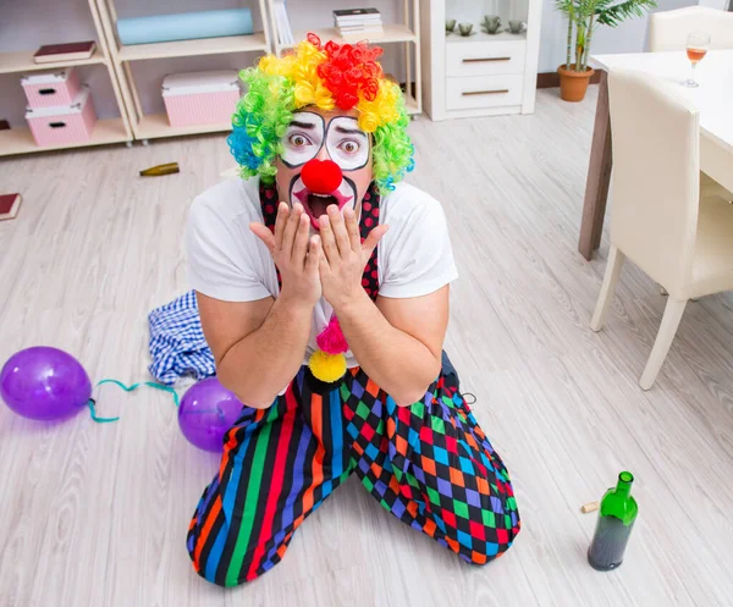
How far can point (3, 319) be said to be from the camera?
2115mm

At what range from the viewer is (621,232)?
172 cm

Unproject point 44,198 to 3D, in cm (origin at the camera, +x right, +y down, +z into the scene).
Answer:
(-143, -47, 290)

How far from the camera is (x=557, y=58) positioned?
3709 mm

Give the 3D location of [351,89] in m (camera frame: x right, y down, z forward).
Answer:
(-0.02, -0.33, 1.00)

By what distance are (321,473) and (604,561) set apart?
1.93 feet

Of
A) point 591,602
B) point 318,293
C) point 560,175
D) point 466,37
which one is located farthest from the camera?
point 466,37

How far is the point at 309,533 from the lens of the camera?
142cm

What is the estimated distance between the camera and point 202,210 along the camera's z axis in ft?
3.70

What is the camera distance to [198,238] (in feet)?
3.68

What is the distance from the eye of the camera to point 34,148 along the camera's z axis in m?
3.22

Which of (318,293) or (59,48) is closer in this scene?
(318,293)

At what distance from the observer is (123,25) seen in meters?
3.10

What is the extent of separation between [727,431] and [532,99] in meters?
2.30

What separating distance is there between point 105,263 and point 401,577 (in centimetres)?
164

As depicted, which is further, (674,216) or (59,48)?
(59,48)

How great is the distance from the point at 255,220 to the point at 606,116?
4.27ft

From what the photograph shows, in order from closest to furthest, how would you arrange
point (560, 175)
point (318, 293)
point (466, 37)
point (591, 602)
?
point (318, 293) < point (591, 602) < point (560, 175) < point (466, 37)

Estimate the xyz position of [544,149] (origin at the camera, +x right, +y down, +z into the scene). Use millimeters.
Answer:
(831, -720, 3059)

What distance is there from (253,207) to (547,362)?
3.43 ft

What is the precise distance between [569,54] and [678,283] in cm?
233

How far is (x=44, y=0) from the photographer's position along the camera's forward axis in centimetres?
316

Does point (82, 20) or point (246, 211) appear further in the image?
point (82, 20)
